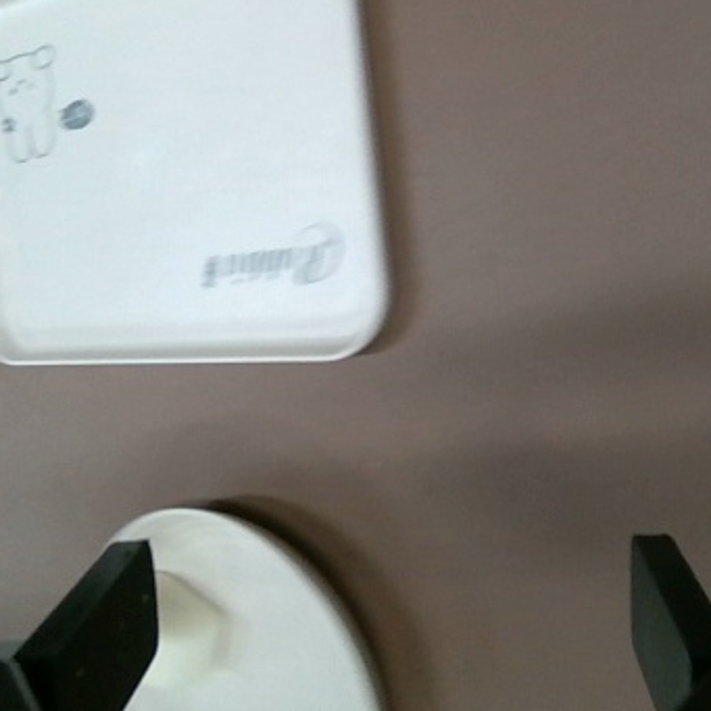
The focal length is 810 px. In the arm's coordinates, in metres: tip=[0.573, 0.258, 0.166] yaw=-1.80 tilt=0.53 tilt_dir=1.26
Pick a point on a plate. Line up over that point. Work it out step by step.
Plate: pixel (276, 672)
Where the gripper would land: (641, 378)
Gap right in the image ≈ -0.183 m
Gap up in the image ≈ -0.169 m
Image right, in the arm's axes = (cos(yaw), sin(yaw)) = (cos(-1.80), sin(-1.80)) = (-0.227, -0.974)
Image up, in the arm's axes = (-sin(yaw), cos(yaw)) = (0.974, -0.227)
Move = gap right × image right + gap up × image up = -0.183 × (-0.227, -0.974) + (-0.169) × (0.974, -0.227) = (-0.123, 0.217) m
New position = tip + move = (0.573, 0.258) + (-0.123, 0.217) = (0.450, 0.475) m
Length of the move = √((-0.123)² + 0.217²) = 0.249 m
Already lined up (within 0.02 m)? 0.249 ≥ 0.02, so no
